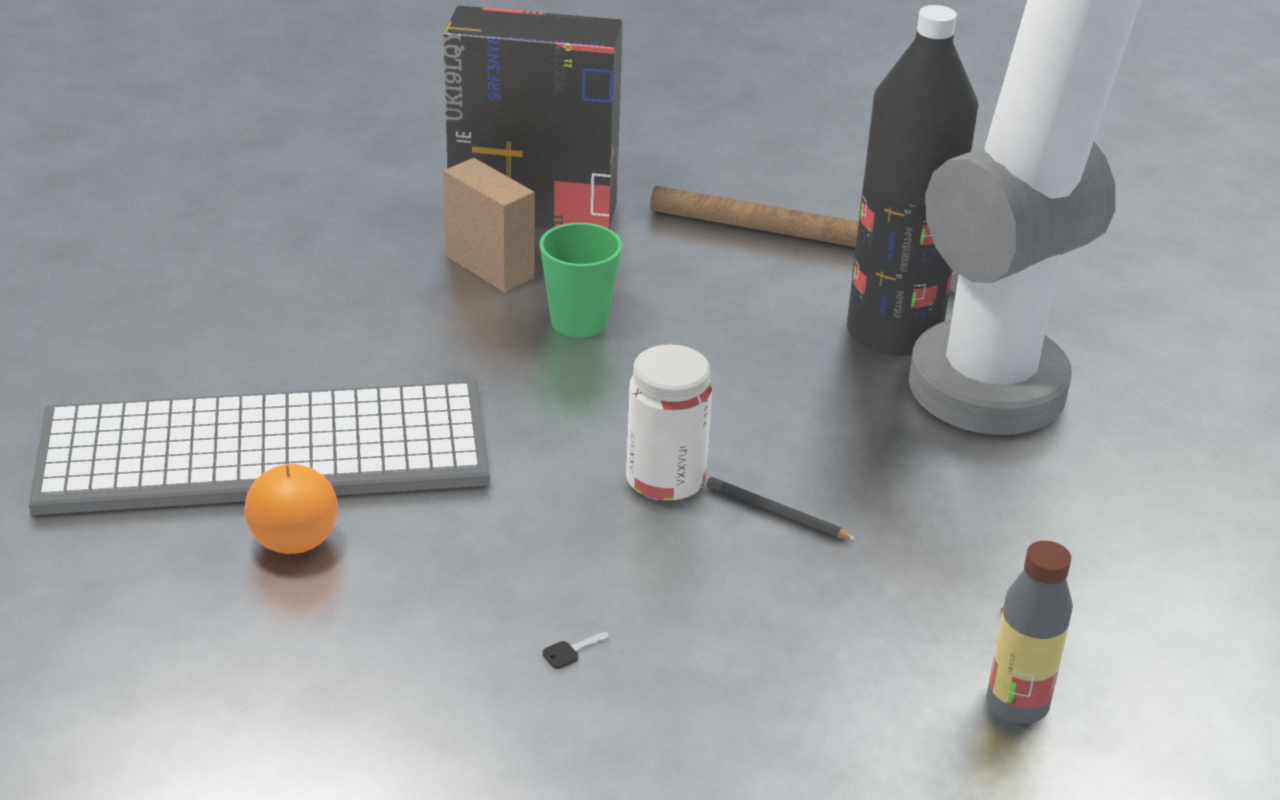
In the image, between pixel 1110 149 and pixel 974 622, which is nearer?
pixel 974 622

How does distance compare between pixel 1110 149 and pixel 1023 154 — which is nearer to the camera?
pixel 1023 154

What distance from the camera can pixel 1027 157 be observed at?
1491mm

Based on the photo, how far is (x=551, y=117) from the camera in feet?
5.899

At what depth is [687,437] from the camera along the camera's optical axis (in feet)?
4.908

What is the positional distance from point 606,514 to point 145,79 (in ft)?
2.904

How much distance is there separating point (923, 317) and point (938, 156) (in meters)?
0.163

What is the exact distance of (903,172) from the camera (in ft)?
5.278

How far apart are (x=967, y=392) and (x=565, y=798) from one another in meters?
0.539

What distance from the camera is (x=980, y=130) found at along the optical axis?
81.32 inches

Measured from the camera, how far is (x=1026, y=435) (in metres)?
1.626

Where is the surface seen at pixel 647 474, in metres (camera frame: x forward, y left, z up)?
(1.519, -0.006, -0.059)

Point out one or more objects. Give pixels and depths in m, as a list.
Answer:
- jar (669, 422): 1.484 m
- box (489, 224): 1.748 m

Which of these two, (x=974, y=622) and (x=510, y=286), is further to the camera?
(x=510, y=286)

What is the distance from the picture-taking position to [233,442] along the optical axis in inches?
61.09

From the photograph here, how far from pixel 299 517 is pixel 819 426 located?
45.5cm

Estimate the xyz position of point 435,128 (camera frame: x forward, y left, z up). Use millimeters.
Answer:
(2026, 216, 287)

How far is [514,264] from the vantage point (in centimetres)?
176.7
